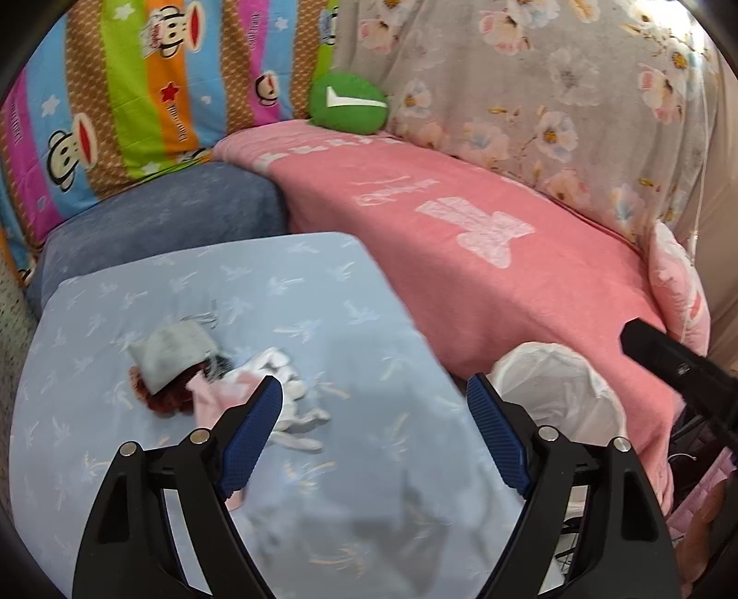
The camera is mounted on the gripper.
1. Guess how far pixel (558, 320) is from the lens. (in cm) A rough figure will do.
The camera sees pixel (558, 320) at a depth of 38 centimeters.
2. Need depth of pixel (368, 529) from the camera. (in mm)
The camera is separated from pixel (368, 529) by 188 millimeters.
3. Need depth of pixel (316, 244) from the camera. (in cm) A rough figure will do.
Along the camera's viewing axis, pixel (316, 244) is 48 centimeters out.
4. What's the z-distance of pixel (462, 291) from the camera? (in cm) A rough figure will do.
From the lens, pixel (462, 291) is about 46 centimeters away.
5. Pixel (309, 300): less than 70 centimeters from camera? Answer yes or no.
yes
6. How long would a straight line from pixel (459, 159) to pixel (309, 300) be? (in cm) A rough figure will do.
Going straight from pixel (459, 159) to pixel (309, 300) covers 95 centimeters.
